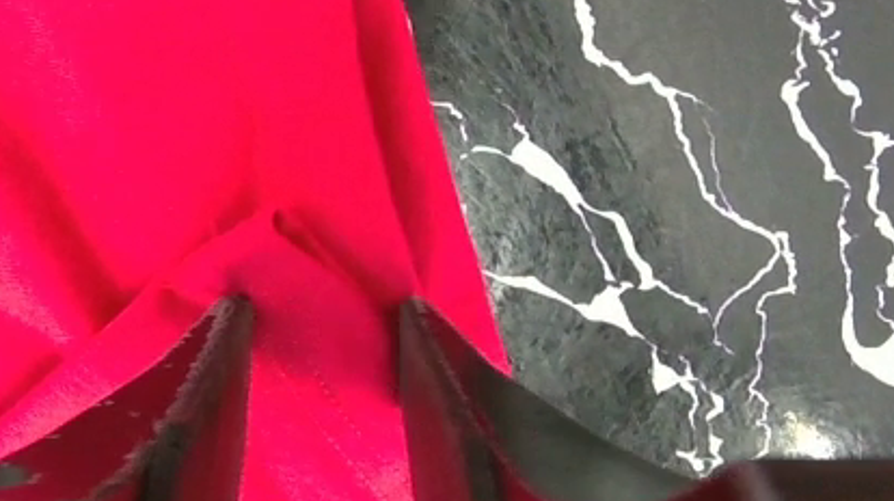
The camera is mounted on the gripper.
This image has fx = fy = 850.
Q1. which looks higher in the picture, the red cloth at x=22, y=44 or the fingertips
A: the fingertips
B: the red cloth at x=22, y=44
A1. B

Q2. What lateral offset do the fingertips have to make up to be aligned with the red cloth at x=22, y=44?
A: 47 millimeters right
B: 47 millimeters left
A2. B

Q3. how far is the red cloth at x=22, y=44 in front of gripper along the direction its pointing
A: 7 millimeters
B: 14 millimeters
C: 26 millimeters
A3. C

